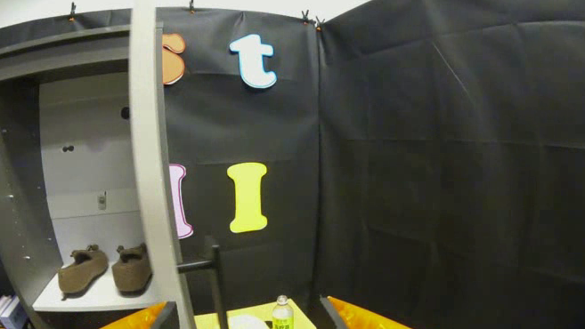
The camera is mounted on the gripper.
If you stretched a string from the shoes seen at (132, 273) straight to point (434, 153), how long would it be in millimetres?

860

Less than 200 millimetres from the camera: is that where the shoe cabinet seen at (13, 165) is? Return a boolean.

false

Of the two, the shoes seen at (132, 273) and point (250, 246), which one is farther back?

point (250, 246)

